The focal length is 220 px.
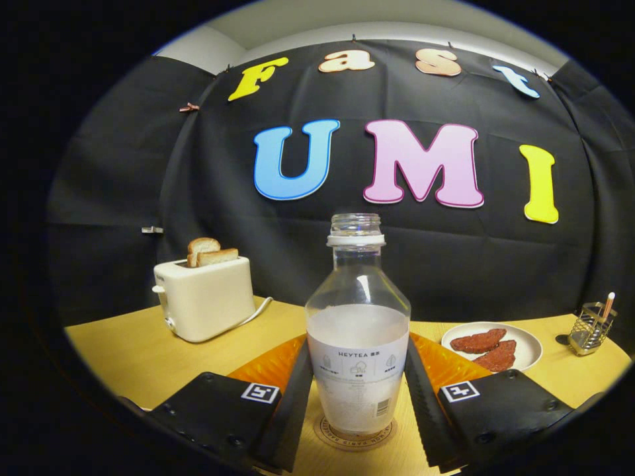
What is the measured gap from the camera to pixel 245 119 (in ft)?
2.512

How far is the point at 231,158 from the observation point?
776mm

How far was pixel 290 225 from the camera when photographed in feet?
2.203

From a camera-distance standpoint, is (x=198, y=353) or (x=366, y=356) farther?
(x=198, y=353)

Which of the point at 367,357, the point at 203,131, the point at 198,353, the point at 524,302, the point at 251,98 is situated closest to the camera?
the point at 367,357

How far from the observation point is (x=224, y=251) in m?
0.457

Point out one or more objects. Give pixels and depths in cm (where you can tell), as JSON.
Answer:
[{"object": "wire holder", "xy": [590, 328]}, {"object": "toaster", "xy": [204, 301], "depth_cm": 36.8}, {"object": "round coaster", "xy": [356, 437]}]

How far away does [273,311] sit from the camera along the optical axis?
20.48 inches

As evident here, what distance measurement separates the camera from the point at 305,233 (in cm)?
65.1

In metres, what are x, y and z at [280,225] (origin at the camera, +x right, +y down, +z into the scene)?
(-0.121, -0.047, 0.687)

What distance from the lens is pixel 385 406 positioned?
0.093 meters

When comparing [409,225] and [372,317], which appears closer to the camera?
[372,317]

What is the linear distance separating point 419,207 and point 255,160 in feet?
1.919

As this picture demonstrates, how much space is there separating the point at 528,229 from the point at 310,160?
27.67 inches

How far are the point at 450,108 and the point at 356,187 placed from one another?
442 mm

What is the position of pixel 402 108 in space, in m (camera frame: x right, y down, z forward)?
(0.239, -0.480, 0.531)

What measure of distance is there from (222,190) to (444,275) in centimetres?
84.2

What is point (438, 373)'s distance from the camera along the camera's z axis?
0.073 metres
